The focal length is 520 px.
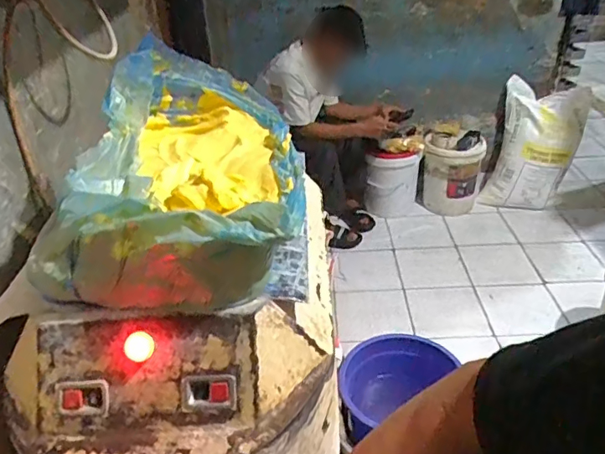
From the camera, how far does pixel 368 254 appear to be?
222.7cm

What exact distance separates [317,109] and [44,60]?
4.648 feet

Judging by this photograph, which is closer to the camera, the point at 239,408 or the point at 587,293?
the point at 239,408

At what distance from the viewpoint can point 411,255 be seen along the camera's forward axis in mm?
2233

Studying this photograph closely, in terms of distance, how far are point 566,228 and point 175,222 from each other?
7.597 ft

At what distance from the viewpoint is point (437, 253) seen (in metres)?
2.273

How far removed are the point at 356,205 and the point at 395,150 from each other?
327 mm

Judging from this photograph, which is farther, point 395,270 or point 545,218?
point 545,218

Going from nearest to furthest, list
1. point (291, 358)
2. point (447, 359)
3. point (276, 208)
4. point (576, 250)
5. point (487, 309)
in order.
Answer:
point (276, 208) < point (291, 358) < point (447, 359) < point (487, 309) < point (576, 250)

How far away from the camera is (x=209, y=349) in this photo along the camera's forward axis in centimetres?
53.1

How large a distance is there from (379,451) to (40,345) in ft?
1.219

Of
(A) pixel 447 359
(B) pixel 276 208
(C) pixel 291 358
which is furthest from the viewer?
(A) pixel 447 359

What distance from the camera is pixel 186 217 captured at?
0.493 m

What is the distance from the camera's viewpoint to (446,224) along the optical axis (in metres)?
2.479

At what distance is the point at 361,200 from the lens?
2.480m

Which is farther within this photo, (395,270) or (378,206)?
(378,206)

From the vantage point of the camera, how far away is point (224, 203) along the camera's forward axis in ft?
1.982

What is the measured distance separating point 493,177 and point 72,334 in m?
2.296

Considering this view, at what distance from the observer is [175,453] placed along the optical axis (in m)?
0.508

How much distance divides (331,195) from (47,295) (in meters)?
1.935

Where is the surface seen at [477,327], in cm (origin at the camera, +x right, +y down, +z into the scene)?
(64.6, 37.0, 190.6)

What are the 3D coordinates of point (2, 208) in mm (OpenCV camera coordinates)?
(-431, -27, 740)

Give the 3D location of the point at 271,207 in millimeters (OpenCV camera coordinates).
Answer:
(-31, -19, 501)
